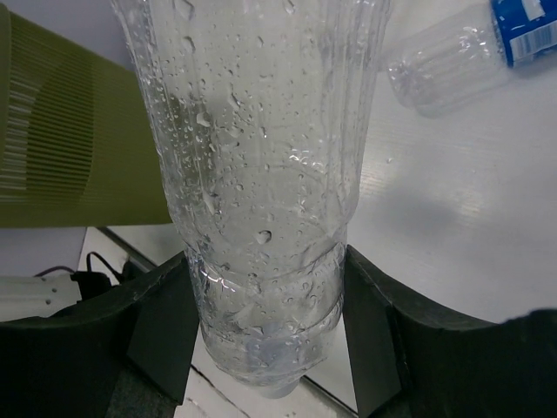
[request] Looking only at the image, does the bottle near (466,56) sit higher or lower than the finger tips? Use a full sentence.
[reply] The bottle near (466,56) is higher in the image.
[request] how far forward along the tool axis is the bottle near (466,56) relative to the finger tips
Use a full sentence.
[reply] The axial distance from the jaws to the bottle near (466,56) is 0.25 m.
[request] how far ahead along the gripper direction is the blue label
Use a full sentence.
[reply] Projected onto the approach axis, the distance from the fingertips to the blue label comes to 0.19 m.
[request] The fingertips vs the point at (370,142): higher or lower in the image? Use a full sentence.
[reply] The fingertips are lower in the image.
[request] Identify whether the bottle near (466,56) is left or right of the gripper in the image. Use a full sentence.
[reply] In the photo, the bottle near (466,56) is found to the right of the gripper.
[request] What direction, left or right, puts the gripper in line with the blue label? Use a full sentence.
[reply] From the hand's current position, the blue label is to the right.
